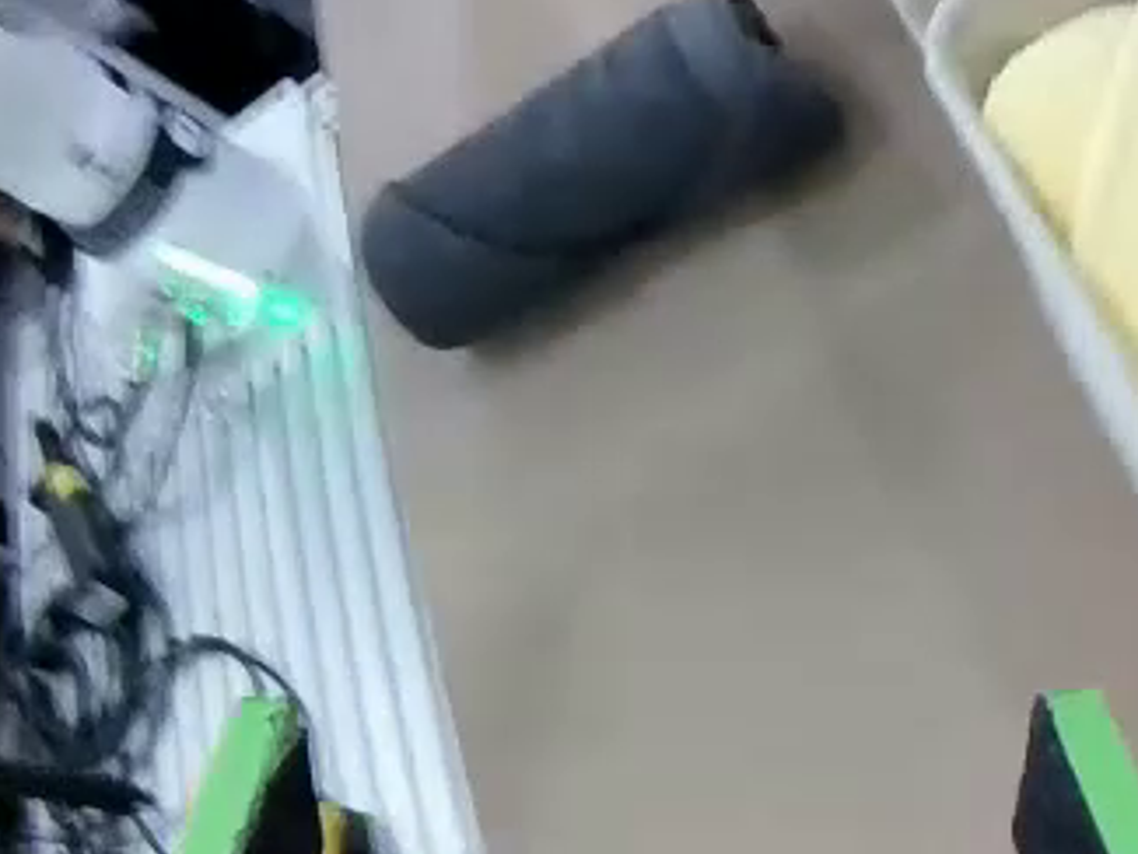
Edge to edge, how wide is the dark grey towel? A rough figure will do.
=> 8 centimetres
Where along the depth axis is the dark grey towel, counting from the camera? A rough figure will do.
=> 51 centimetres
